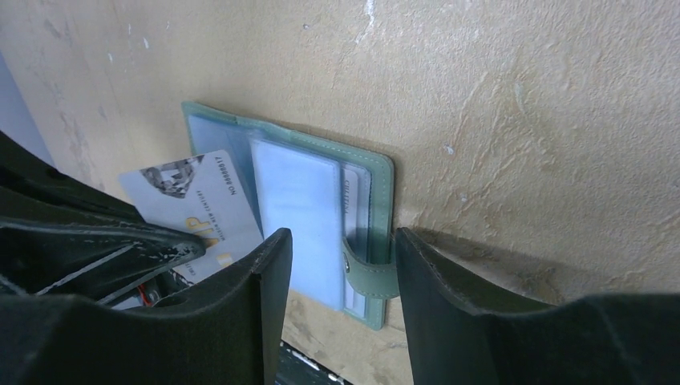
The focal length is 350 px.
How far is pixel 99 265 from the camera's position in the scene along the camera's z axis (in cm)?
18.3

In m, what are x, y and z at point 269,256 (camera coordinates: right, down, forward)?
(-0.024, 0.018, 0.107)

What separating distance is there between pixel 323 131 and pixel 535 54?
0.092 m

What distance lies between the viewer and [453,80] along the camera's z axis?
0.384 ft

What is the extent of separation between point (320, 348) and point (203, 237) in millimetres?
118

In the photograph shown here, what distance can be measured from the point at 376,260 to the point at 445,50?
0.095m

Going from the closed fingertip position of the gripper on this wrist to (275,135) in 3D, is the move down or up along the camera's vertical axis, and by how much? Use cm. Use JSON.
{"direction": "up", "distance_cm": 4.8}

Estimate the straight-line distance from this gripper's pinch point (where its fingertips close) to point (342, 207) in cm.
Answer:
1.8

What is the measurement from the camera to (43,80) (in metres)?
0.429

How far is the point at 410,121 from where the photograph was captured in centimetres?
13.3

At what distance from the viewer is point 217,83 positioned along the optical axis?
0.201m

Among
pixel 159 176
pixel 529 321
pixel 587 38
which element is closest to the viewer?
pixel 529 321

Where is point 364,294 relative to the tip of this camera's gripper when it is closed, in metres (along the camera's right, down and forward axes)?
(0.010, 0.030, 0.015)

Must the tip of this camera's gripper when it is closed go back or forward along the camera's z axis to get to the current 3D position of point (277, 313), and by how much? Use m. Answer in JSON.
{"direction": "back", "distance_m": 0.033}

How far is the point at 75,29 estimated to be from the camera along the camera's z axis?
303mm

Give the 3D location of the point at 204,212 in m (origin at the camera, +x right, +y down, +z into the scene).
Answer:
(-0.078, 0.008, 0.192)

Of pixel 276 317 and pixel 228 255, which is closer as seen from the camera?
pixel 276 317

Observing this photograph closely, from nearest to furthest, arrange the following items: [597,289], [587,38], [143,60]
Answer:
1. [587,38]
2. [597,289]
3. [143,60]

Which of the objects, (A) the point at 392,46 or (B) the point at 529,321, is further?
(A) the point at 392,46

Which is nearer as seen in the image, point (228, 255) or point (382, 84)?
point (382, 84)

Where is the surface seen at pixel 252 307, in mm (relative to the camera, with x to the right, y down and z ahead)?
(-24, 27, 87)

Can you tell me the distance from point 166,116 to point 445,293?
0.253m

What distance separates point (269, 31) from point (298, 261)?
0.398 feet

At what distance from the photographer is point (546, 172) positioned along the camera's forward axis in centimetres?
11.0

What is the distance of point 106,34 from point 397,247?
28.4 centimetres

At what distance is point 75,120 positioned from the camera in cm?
41.1

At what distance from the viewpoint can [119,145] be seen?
34.7 cm
